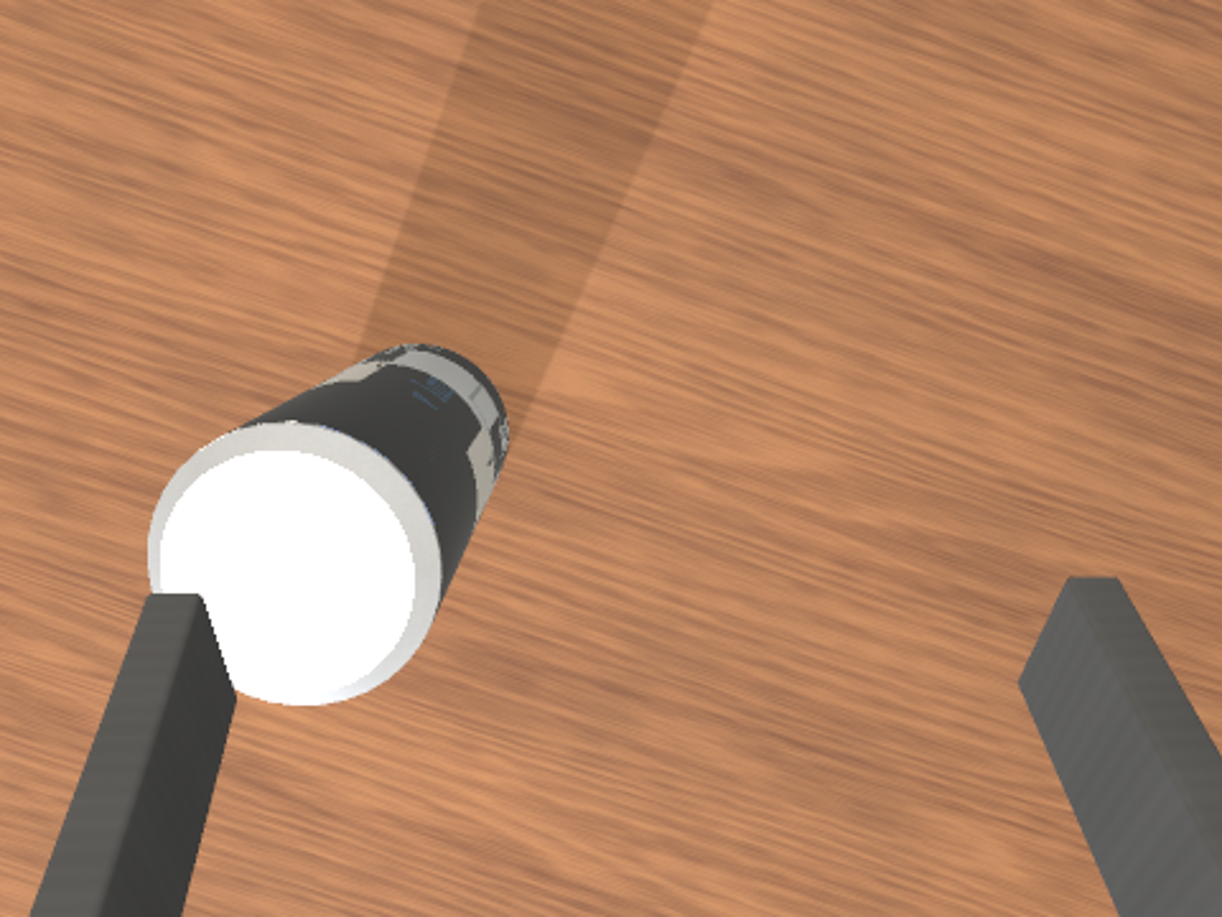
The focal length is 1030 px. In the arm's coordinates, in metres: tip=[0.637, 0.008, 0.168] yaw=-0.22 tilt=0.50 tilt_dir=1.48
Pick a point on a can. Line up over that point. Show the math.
Can: pixel (334, 523)
Spot straight below the gripper: (619, 377)
Error right in the image ≈ -0.051 m
Error up in the image ≈ -0.006 m
Image right, in the arm's axes = (cos(yaw), sin(yaw)) = (cos(-0.22), sin(-0.22)) = (0.976, -0.218)
Image up, in the arm's axes = (-sin(yaw), cos(yaw)) = (0.218, 0.976)
Move = error right · image right + error up · image up = -0.051 · (0.976, -0.218) + (-0.006) · (0.218, 0.976) = (-0.051, 0.005) m
Target = tip + move = (0.637, 0.008) + (-0.051, 0.005) = (0.586, 0.013) m
Length of the move = √((-0.051)² + 0.005²) = 0.051 m
Lined up to begin with (within 0.02 m)? 0.051 ≥ 0.02, so no
